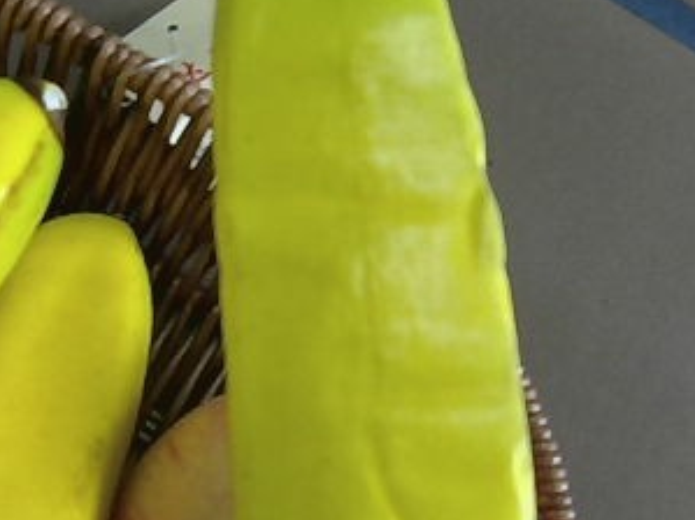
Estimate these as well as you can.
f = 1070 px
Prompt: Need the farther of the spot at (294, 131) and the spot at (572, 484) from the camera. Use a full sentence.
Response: Of the two, the spot at (294, 131) and the spot at (572, 484), the farther is the spot at (572, 484).

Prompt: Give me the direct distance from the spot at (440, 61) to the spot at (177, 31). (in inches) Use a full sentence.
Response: Between the spot at (440, 61) and the spot at (177, 31), the distance is 6.0 in.

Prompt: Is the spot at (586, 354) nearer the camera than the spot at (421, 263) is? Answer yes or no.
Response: No.

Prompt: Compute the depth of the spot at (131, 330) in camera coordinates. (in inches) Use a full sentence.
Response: The estimated depth of the spot at (131, 330) from the camera is 8.2 in.

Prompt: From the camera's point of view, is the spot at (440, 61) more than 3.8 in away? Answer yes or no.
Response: Yes.

